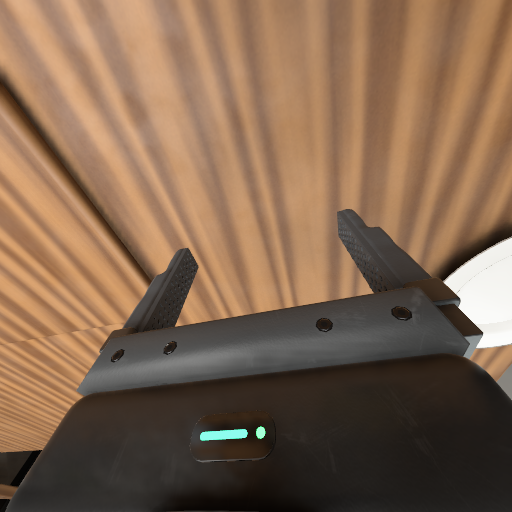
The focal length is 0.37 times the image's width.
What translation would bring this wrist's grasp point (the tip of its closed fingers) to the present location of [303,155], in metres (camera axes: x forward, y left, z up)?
(0.041, -0.041, 0.085)

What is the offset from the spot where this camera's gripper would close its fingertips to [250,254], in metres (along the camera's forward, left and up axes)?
(0.108, 0.011, -0.009)

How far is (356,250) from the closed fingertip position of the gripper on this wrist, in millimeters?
66

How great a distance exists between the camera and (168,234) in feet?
0.814

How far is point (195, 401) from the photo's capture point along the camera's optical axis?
52 millimetres

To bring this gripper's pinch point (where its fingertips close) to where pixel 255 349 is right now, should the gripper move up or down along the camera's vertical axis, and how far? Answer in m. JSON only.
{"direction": "down", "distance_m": 0.038}

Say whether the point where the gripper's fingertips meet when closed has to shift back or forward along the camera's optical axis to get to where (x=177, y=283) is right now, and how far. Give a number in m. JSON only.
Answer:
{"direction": "back", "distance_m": 0.021}

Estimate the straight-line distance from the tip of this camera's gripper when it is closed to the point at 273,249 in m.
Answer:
0.105

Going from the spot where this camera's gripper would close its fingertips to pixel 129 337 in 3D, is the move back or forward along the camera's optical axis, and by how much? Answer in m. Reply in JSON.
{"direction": "back", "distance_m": 0.076}

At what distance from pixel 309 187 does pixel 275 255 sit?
91 mm

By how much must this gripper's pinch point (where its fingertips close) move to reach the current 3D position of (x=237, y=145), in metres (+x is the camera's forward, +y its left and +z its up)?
(0.037, 0.021, 0.092)

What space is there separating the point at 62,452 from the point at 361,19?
265 mm

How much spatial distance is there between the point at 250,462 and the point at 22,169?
0.950 ft

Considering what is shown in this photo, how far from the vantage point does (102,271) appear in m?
0.260

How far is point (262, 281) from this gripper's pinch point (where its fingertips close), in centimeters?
14.2

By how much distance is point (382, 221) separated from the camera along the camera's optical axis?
9.15 inches

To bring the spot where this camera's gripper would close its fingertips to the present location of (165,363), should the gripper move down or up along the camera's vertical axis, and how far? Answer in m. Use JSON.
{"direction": "down", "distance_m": 0.044}

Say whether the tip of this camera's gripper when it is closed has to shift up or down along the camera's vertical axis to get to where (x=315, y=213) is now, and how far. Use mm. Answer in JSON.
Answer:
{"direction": "up", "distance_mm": 37}

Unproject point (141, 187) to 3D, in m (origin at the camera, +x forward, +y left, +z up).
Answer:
(0.216, 0.121, 0.072)

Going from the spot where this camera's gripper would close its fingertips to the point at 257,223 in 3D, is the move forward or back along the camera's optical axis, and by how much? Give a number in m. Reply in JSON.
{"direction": "forward", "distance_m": 0.083}
